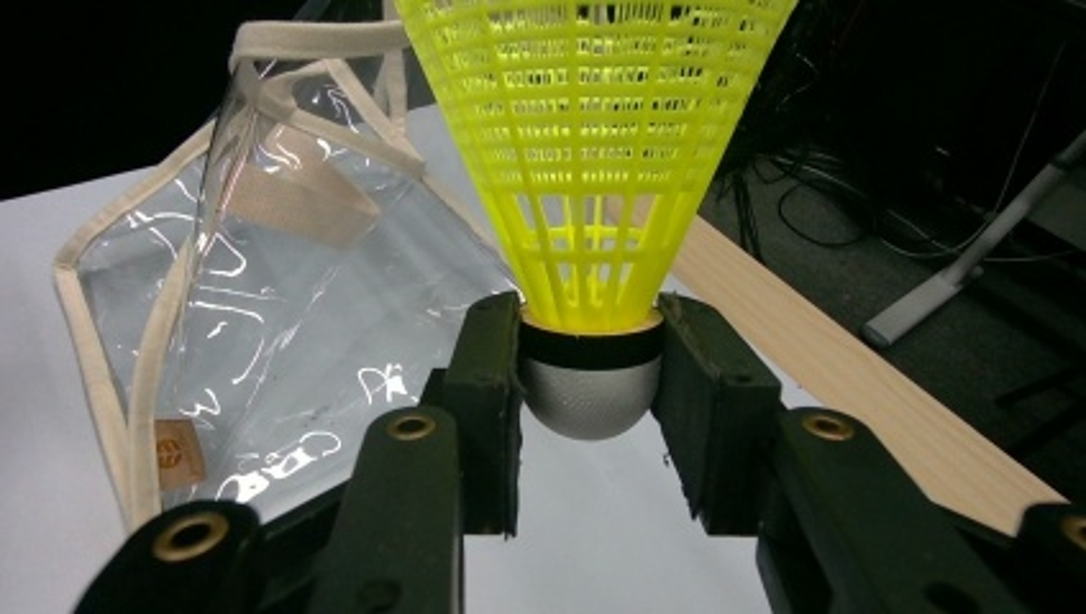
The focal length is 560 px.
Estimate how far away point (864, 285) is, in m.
1.42
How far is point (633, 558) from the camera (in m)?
0.27
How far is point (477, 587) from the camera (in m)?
0.25
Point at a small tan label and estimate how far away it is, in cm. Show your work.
Position in the image: (178, 451)
Edges: (180, 420), (180, 484)
Size in the image = 484 - 420 = 64 px
Physical size ≈ 2.9 cm
Depth = focal length · physical size / size in the image = 560 · 2.9 / 64 = 25.4 cm
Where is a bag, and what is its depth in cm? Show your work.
Position in the image: (272, 277)
Edges: (77, 348), (446, 189)
Size in the image = √((446 - 77)² + (348 - 189)²) = 402 px
Physical size ≈ 25.3 cm
Depth = focal length · physical size / size in the image = 560 · 25.3 / 402 = 35.2 cm
